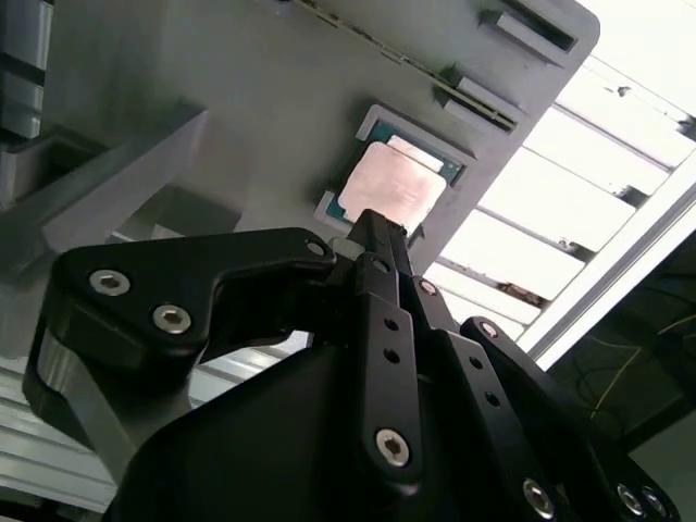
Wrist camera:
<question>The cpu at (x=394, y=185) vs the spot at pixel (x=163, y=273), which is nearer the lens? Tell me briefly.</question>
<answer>The spot at pixel (x=163, y=273) is closer to the camera.</answer>
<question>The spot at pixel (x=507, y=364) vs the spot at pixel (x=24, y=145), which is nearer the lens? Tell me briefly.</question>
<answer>The spot at pixel (x=507, y=364) is closer to the camera.</answer>
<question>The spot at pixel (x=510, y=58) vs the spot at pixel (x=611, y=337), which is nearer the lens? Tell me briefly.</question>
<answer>The spot at pixel (x=510, y=58) is closer to the camera.</answer>
